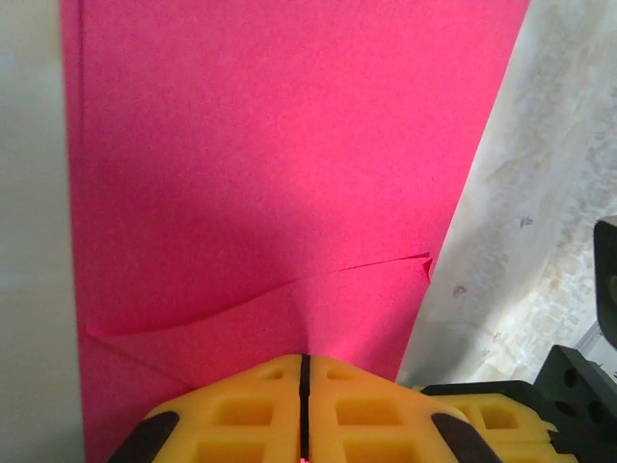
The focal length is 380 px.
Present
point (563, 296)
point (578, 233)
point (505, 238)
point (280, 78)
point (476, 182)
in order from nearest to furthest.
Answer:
point (280, 78), point (476, 182), point (505, 238), point (578, 233), point (563, 296)

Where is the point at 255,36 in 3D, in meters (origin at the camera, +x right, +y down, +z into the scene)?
(-0.007, -0.030, 0.057)

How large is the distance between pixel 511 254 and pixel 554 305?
14.7 centimetres

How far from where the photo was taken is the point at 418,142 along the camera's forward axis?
0.092m

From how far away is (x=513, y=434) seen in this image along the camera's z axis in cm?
11.0

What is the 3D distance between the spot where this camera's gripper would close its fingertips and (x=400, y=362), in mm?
51

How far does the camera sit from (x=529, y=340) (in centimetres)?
26.5

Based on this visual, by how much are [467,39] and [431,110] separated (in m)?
0.019

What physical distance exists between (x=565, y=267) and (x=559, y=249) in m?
0.041

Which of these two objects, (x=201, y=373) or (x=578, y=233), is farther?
(x=578, y=233)

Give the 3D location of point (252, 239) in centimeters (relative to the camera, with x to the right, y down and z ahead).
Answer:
(-0.9, 0.1, 7.0)

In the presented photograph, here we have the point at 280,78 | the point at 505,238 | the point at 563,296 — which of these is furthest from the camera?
the point at 563,296

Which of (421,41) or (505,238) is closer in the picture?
(421,41)

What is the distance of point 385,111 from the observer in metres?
0.081

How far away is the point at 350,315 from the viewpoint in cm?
9.9

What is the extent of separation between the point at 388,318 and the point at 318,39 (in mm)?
80

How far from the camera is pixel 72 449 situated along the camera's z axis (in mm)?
61

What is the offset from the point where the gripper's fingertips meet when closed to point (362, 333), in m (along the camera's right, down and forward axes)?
(0.016, -0.007, 0.012)

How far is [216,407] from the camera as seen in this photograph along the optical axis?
0.068 metres

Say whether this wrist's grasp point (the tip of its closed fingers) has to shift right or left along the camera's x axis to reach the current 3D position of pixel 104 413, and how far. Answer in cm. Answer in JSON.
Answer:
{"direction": "left", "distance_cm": 3.4}

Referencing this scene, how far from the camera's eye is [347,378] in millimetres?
78

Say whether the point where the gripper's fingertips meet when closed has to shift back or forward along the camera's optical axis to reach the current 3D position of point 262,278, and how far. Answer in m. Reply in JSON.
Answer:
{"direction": "back", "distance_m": 0.018}

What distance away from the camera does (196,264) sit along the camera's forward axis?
64 mm

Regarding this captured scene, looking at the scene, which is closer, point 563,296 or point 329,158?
point 329,158

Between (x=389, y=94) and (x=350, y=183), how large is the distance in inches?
0.81

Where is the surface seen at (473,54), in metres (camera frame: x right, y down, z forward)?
(0.043, -0.045, 0.094)
